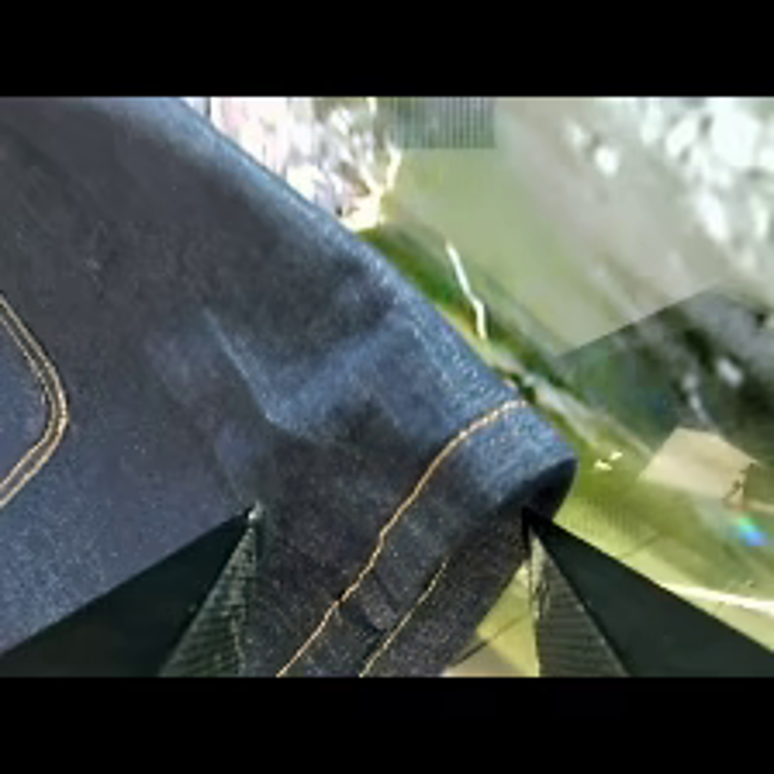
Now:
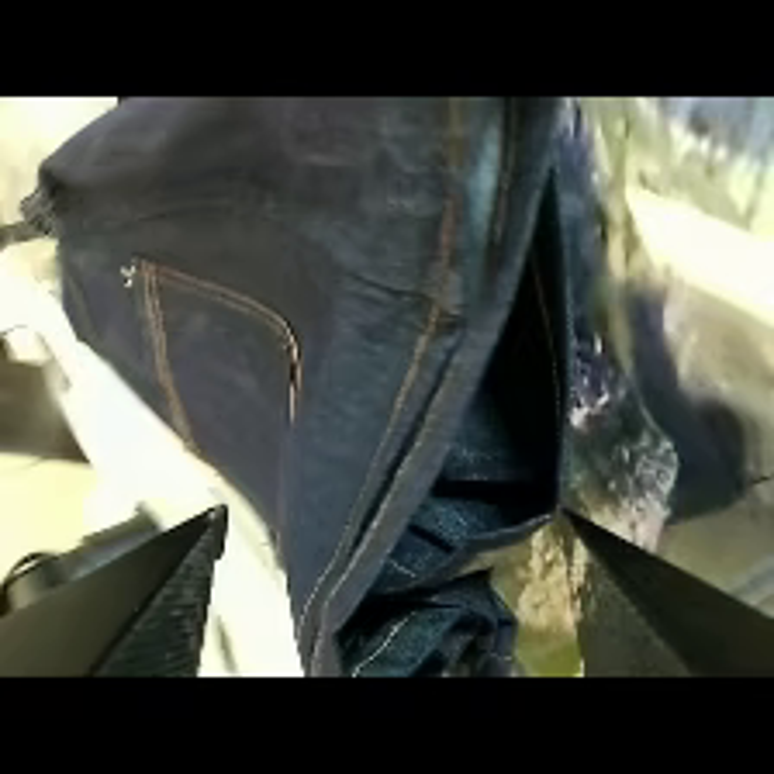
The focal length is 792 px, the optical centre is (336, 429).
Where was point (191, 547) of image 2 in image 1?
on the gripper
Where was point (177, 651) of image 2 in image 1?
on the gripper
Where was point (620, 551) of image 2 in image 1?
on the gripper
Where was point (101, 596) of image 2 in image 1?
on the gripper
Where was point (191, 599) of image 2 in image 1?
on the gripper
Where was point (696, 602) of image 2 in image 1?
on the gripper
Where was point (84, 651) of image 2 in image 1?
on the gripper
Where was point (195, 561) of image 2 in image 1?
on the gripper
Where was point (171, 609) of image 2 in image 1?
on the gripper
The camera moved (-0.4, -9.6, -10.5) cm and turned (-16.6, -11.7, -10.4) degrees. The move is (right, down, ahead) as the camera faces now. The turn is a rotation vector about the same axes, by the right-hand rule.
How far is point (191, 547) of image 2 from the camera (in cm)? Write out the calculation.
Match in image 1: it moves with the camera, so can't triangulate
Depth ≈ 15.1 cm
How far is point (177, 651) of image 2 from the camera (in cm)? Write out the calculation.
Match in image 1: it moves with the camera, so can't triangulate
Depth ≈ 15.0 cm
